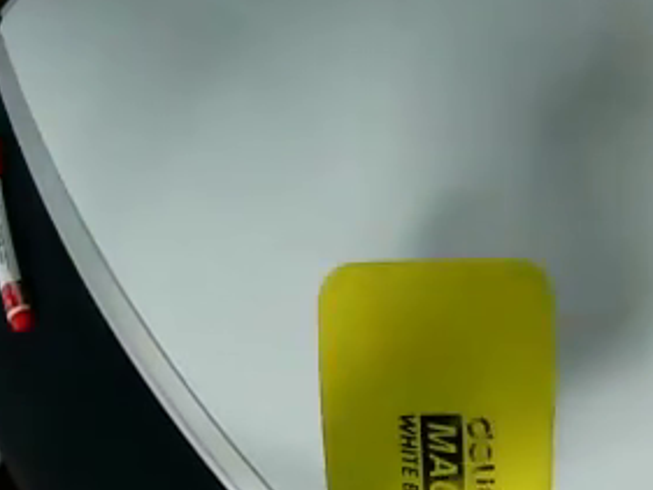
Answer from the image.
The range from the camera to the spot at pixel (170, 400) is 21.2 cm.
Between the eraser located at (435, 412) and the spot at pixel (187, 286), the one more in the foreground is the eraser located at (435, 412).
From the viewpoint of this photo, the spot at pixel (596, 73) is 17.8 cm away.
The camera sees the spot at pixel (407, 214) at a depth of 19.1 cm.
